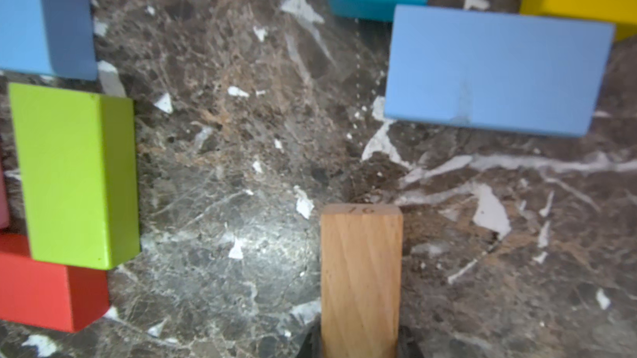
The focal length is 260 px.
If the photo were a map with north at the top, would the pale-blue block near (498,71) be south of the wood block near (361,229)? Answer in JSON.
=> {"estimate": "no"}
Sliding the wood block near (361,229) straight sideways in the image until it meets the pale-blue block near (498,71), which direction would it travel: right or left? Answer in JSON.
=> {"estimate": "right"}
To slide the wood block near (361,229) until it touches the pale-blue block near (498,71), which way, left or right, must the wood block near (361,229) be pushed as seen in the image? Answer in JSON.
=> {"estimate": "right"}
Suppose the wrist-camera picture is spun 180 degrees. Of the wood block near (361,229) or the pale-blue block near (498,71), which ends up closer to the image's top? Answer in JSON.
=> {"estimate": "the wood block"}
